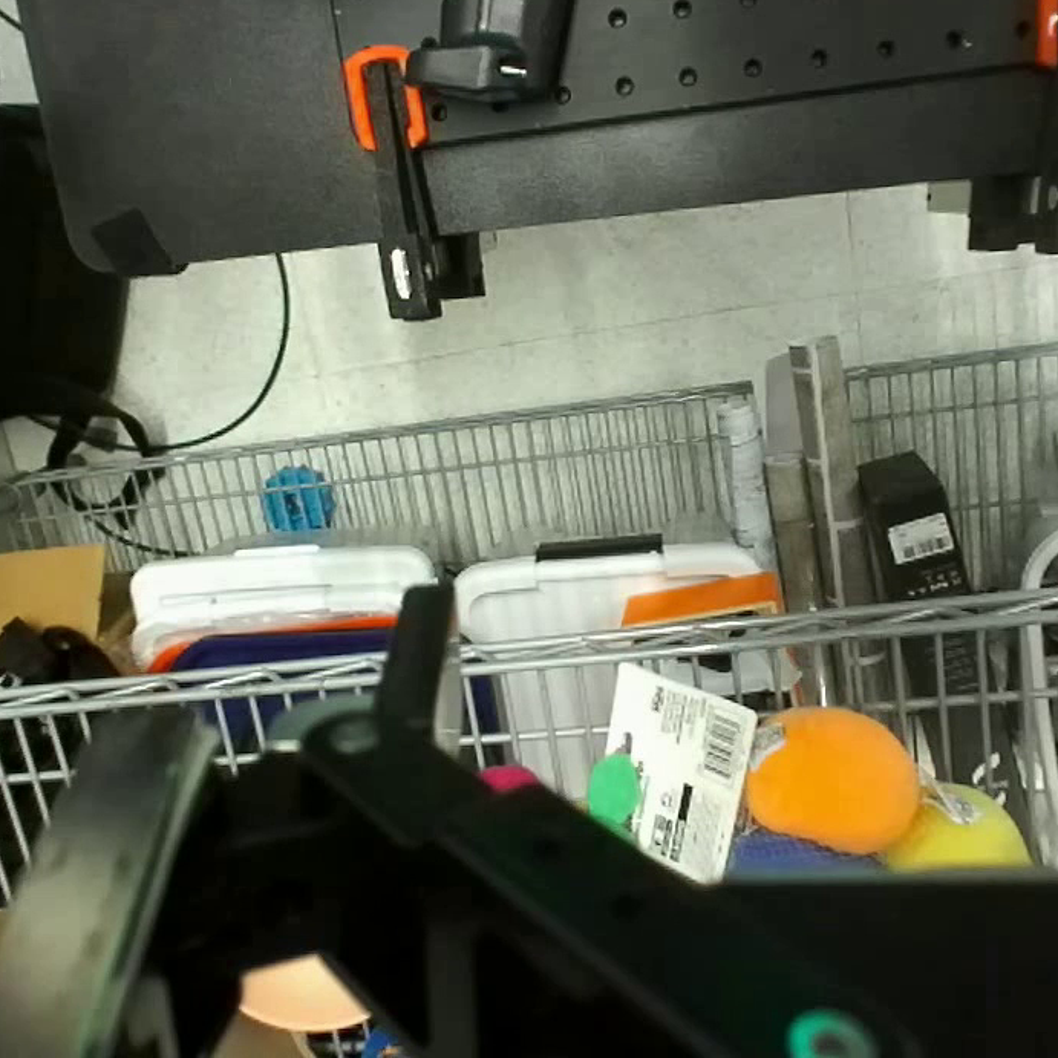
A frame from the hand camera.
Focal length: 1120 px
* **grip width for the orange toy located at (832, 780) (centimeters):** 8
* **the orange toy located at (832, 780) depth (centimeters):** 53
